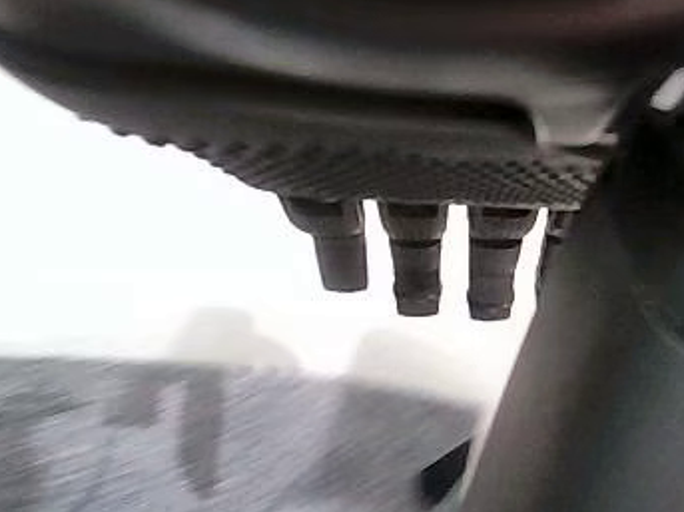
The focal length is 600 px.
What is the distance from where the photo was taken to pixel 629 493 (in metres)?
0.06

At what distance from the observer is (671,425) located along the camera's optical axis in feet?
0.17

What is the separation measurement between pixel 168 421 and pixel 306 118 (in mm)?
631

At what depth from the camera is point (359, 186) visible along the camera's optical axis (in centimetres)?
8.0

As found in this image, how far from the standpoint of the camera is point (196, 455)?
2.108 feet

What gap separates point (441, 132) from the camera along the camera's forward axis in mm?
65

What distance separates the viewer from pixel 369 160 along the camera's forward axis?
0.07m

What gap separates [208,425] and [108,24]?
643mm

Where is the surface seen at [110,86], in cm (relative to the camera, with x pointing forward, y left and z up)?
(6.7, 2.2, 1.6)

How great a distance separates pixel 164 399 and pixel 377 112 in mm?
637

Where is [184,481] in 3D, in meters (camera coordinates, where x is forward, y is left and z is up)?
(0.629, 0.162, -0.233)

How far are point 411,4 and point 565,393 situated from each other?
1.55 inches

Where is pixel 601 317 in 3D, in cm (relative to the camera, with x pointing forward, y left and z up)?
(5.7, -2.6, -0.6)

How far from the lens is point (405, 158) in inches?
2.79

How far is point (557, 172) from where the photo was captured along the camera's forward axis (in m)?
0.07

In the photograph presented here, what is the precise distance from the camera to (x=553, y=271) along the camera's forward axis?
6.4cm

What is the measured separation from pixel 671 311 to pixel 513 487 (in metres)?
0.03
